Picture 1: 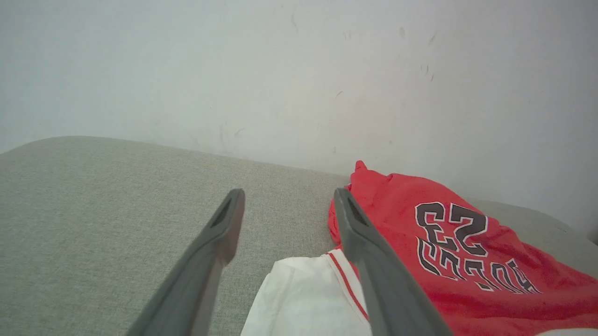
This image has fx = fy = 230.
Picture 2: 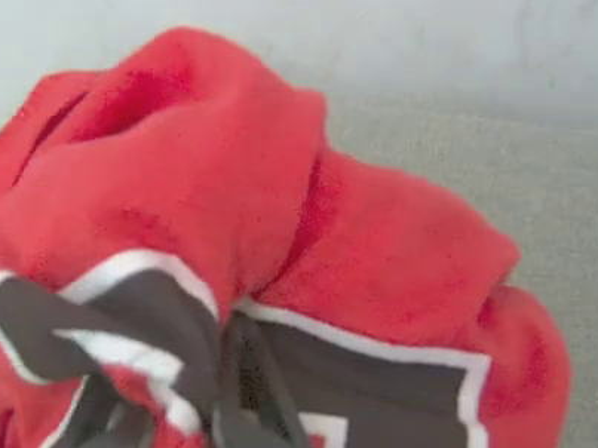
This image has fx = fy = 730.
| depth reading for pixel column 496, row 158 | 389 millimetres. |
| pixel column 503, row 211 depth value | 384 millimetres. |
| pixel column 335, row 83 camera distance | 537 millimetres. |
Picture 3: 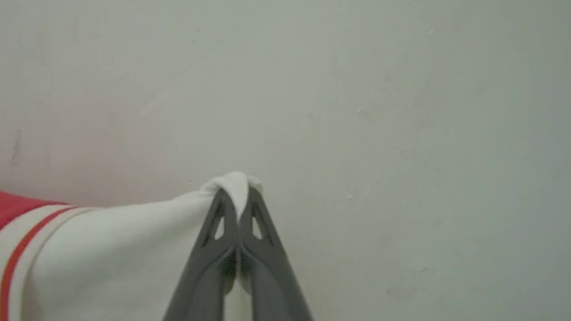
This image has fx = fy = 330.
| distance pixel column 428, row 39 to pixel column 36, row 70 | 224 millimetres. |
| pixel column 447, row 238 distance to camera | 257 millimetres. |
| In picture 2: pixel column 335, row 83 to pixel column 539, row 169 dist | 185 millimetres. |
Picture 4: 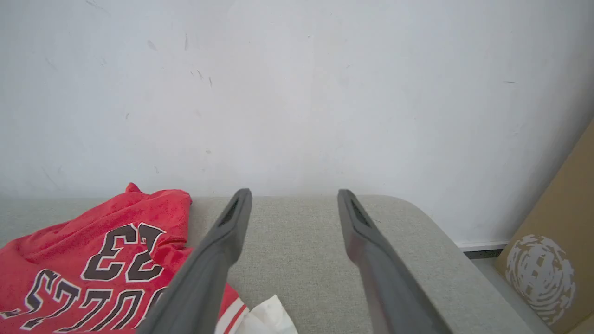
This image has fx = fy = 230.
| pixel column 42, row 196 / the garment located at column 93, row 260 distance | 484 millimetres. |
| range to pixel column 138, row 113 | 467 millimetres. |
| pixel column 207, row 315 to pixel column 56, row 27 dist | 588 millimetres. |
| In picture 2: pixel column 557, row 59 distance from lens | 481 millimetres. |
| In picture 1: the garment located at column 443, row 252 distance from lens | 264 millimetres. |
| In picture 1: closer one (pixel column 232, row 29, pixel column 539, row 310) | Pixel column 539, row 310. |
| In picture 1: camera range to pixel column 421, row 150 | 563 millimetres. |
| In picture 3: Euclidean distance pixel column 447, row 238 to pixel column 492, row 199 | 40 millimetres. |
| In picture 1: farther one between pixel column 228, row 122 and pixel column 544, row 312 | Pixel column 228, row 122. |
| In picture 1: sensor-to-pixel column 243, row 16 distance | 416 millimetres. |
